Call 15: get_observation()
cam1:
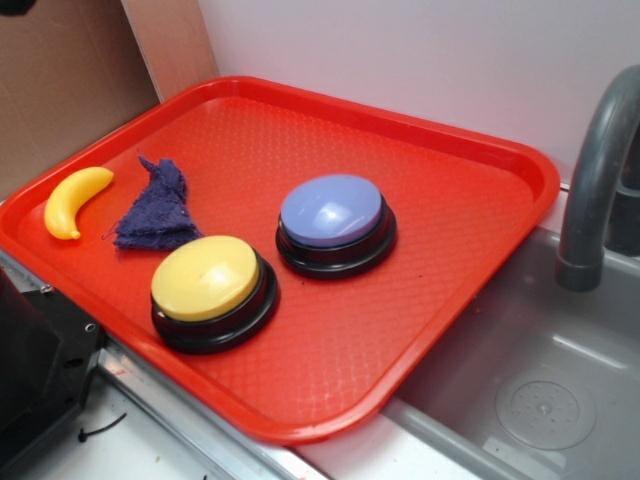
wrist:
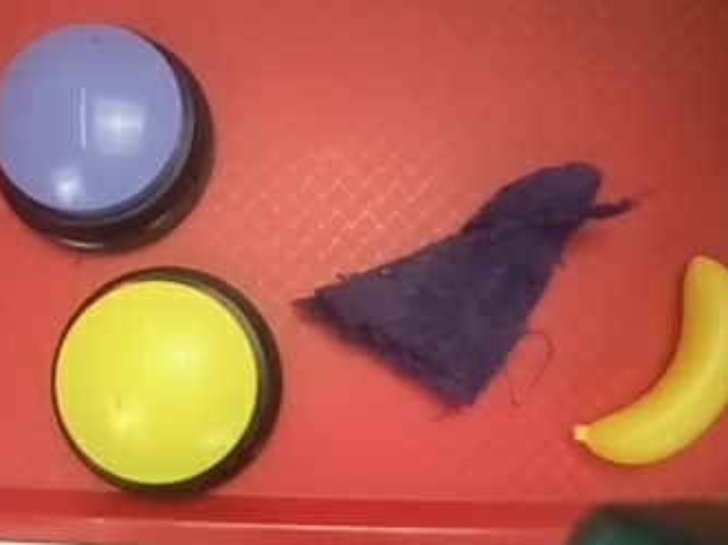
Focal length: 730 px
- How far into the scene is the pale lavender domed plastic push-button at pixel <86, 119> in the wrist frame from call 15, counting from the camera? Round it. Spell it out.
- twenty-five centimetres
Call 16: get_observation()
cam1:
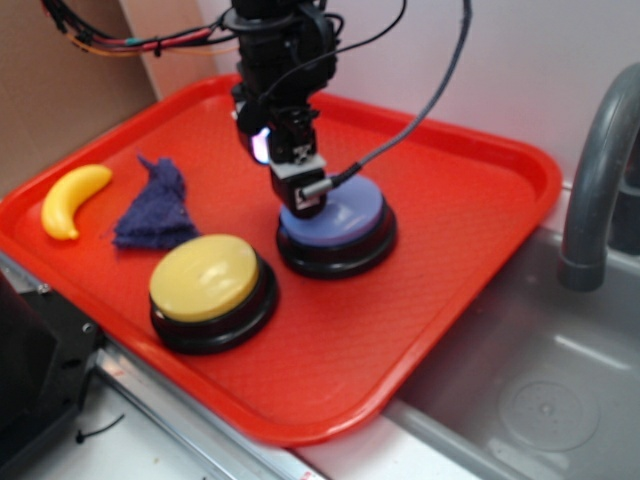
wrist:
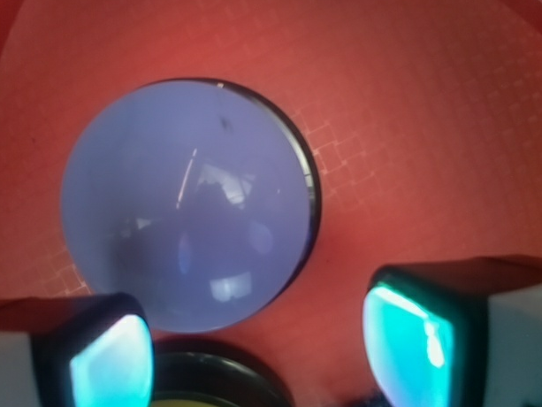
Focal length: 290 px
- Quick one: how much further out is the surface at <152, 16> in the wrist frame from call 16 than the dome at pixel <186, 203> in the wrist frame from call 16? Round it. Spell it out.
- three centimetres
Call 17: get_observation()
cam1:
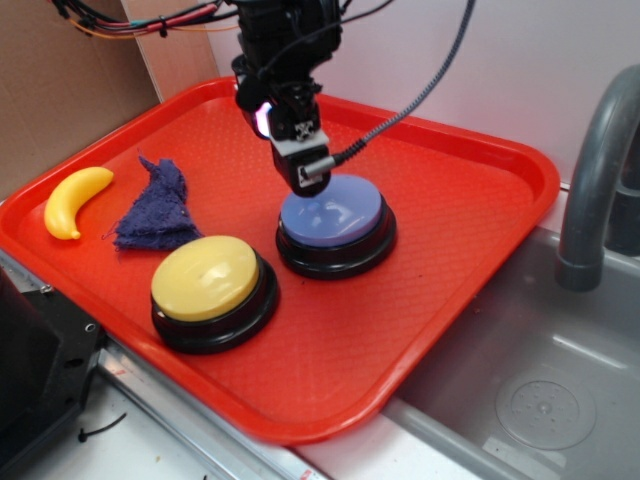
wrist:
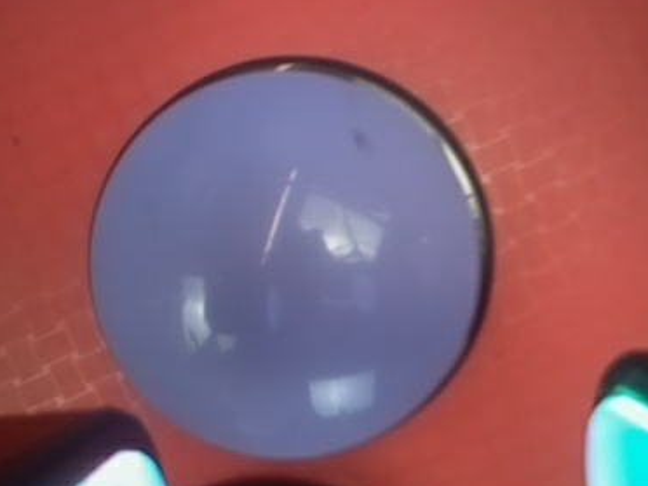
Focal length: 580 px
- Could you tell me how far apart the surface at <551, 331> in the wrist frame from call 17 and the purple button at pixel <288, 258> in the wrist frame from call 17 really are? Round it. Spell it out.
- seven centimetres
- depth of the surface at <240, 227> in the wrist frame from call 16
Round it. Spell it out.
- eight centimetres
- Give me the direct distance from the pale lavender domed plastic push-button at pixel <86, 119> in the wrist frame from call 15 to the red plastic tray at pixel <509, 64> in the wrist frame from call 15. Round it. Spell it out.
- seventeen centimetres
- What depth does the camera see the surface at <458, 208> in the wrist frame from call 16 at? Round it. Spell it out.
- twelve centimetres
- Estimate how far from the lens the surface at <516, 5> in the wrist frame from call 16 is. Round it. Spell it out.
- eleven centimetres
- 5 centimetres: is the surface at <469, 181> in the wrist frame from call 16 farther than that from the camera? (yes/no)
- yes
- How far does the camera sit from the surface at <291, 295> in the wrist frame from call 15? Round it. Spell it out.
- twenty-eight centimetres
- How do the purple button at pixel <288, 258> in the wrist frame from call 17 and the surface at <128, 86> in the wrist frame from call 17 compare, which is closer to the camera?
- the purple button at pixel <288, 258> in the wrist frame from call 17
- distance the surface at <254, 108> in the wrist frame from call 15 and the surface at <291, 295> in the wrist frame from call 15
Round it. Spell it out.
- eight centimetres
